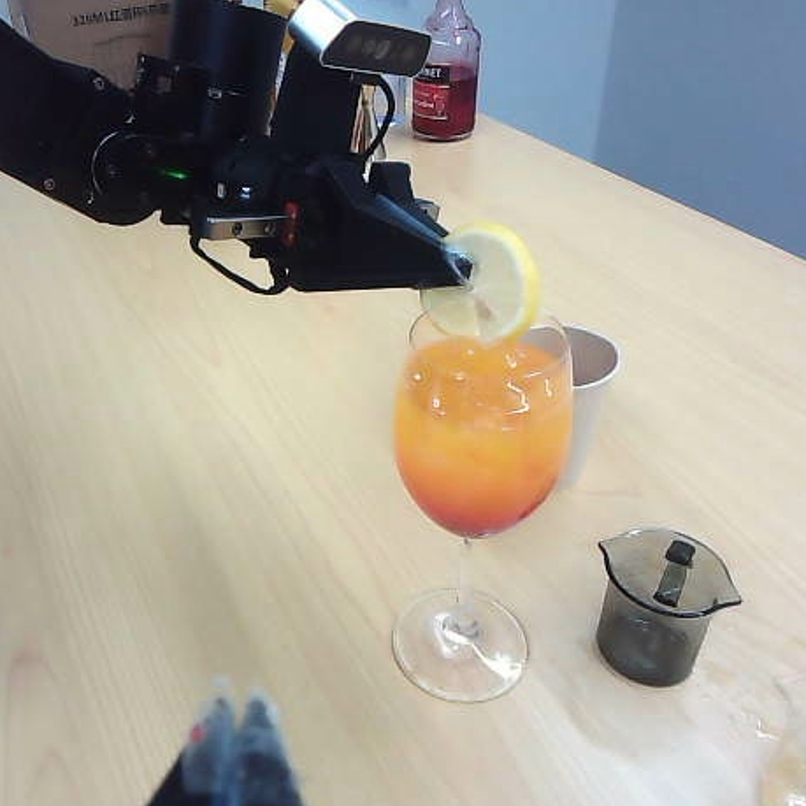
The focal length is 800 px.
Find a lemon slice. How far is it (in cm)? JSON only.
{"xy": [494, 308], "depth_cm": 33.5}
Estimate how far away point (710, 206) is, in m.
2.25
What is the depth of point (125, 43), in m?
1.06
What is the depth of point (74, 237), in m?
0.92
